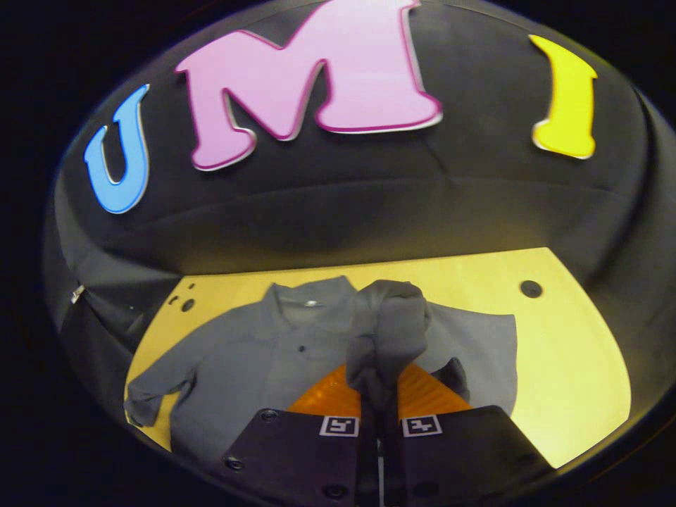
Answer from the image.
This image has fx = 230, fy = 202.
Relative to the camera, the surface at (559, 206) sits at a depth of 29.0 cm.
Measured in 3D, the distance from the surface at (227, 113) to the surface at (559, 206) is 62.4 cm.
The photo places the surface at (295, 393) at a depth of 28.2 cm.
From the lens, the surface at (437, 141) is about 25.0 cm away.
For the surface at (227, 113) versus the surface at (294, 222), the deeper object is the surface at (294, 222).
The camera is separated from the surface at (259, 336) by 40.0 cm.
